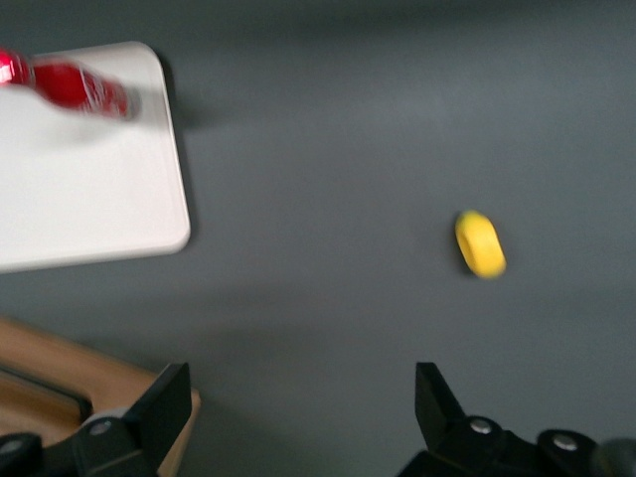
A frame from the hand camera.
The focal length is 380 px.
Operator: Find the distance between the spot at (142,414) and the spot at (302,206). [metres] No need to be exact. Digits only.
Robot: 0.43
Operator: closest to cam between the spot at (304,32) and the spot at (556,397)?
Robot: spot at (304,32)
Operator: how far is it the spot at (267,121) to the spot at (304,32)
[metres] No need to be exact. Digits only.
Robot: 0.12
Operator: Can you measure the spot at (556,397) to the spot at (39,316)? [metres] No need to be exact. Digits only.
Robot: 0.77
Operator: Determine whether the spot at (142,414) is positioned at a distance of less than 0.07 m from the camera.
Robot: no
Operator: 0.33 m — is the spot at (298,362) closer than that to the camera?
Robot: no
Operator: how far away is the spot at (39,316) from the camera in this shot
[metres] No need to be exact. Digits only.
Robot: 0.56
Operator: Tell me how far into the scene the spot at (302,206) sits, measured from the camera. [metres] No need to be exact. Digits only.
Robot: 0.52
